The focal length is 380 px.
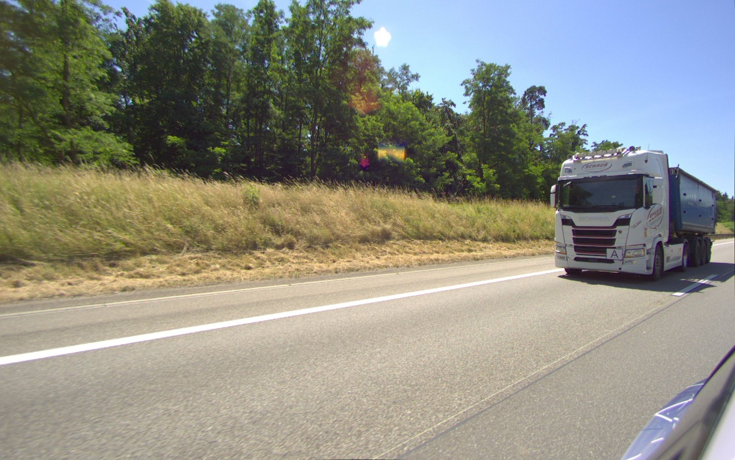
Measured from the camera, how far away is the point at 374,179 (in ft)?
93.9

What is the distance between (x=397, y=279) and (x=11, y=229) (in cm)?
938

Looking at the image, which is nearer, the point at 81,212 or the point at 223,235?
the point at 81,212

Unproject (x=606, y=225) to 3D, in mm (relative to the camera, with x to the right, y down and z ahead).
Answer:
(7005, -14, 10928)

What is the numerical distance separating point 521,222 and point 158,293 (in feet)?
72.1

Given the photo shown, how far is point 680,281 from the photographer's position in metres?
10.4

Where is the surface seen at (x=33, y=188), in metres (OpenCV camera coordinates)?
(-8.89, -0.96, 10.26)

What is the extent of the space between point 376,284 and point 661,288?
6.96m

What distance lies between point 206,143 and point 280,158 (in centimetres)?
574

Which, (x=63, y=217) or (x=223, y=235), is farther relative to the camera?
(x=223, y=235)

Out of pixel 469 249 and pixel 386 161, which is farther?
pixel 386 161

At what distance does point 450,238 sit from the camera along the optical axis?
18.7 m

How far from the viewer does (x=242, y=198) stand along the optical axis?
46.8 feet

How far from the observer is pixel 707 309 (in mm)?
6852

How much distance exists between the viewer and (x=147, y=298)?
7.79 metres

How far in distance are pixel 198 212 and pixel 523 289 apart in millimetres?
9901

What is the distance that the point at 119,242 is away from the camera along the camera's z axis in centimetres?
1000

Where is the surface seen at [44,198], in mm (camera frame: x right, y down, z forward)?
(-8448, -689, 10087)

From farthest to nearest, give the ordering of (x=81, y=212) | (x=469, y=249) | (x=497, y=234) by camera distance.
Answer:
(x=497, y=234) → (x=469, y=249) → (x=81, y=212)

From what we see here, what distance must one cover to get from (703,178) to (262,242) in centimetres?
1661

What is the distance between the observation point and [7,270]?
8374 mm

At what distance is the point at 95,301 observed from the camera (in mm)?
7386

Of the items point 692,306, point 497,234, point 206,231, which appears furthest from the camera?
point 497,234
